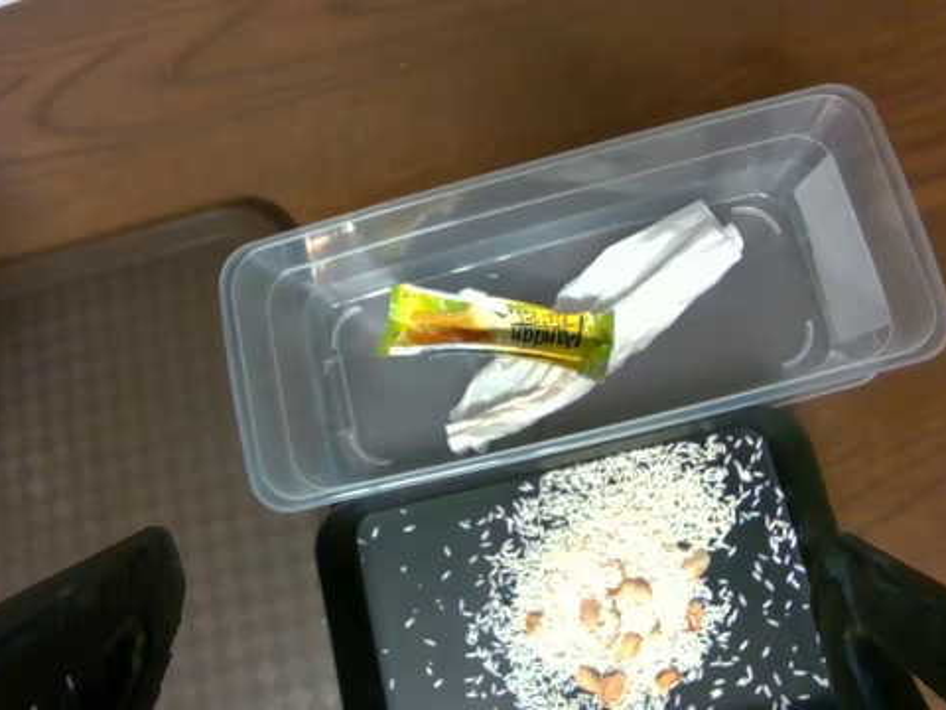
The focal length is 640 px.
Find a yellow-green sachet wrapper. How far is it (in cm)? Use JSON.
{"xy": [440, 322], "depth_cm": 37.1}
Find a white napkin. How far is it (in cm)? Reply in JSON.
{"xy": [649, 275], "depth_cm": 36.4}
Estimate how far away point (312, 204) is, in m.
0.428
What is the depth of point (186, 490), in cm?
40.6
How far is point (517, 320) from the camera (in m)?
0.362
